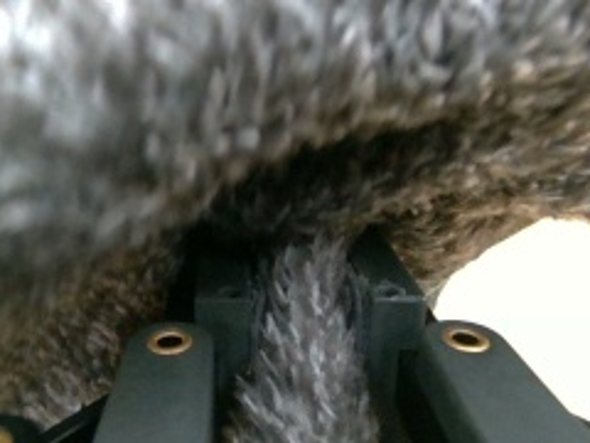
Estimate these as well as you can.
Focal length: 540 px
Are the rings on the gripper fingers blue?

No, they're brass-coloured.

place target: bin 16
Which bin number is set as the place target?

Bin 16

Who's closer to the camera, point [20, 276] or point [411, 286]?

point [20, 276]

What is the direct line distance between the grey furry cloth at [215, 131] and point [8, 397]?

2.4 inches

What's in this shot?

A close-up of grey-brown furry material filling most of the view, with some of it between the dark jaws of a gripper and a bright white patch on the right.

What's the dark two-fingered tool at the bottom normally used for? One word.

Gripping

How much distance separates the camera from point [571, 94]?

2.6 inches

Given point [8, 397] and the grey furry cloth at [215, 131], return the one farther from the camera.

point [8, 397]

